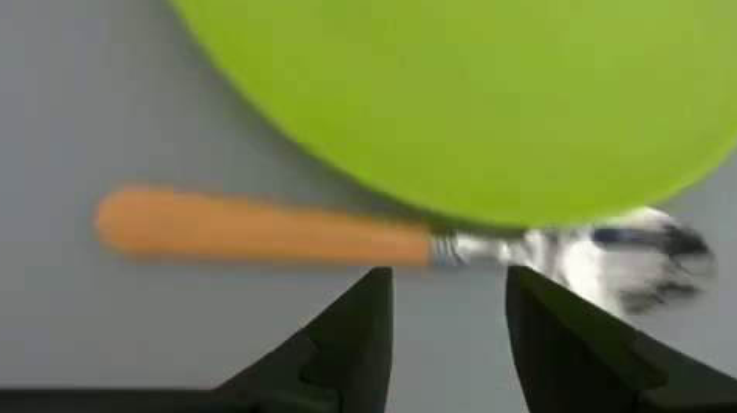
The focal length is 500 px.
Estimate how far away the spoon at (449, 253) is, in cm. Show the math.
Physical size: about 21.6 cm
Endpoints: (99, 236), (714, 266)
Size in the image = sqrt((714 - 99)^2 + (266 - 236)^2) = 616 px
Depth = focal length * physical size / size in the image = 500 * 21.6 / 616 = 17.5 cm
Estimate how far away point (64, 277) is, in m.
0.144
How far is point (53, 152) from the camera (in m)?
0.148
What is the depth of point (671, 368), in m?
0.061
